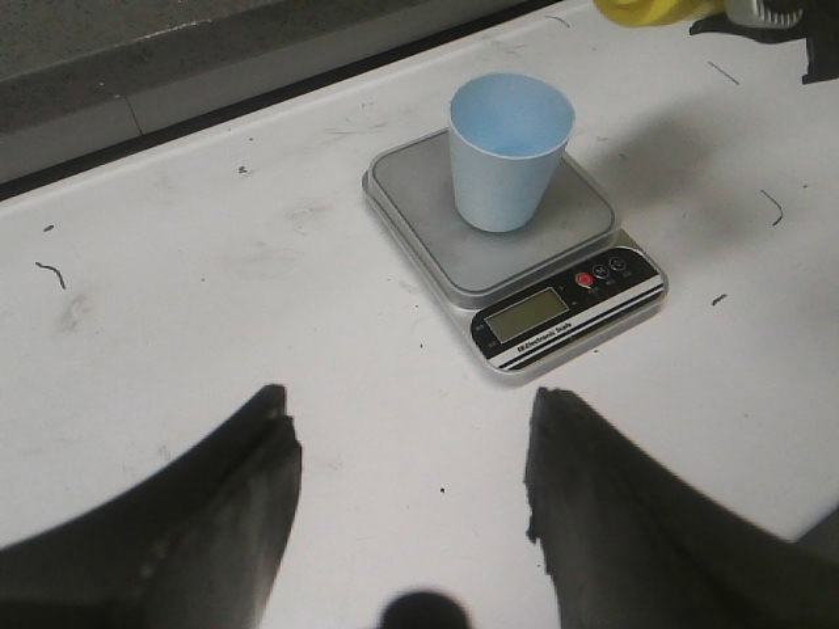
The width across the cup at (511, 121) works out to 0.067 m.
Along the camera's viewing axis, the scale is 0.428 m out.
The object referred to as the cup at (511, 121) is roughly 0.099 m long.
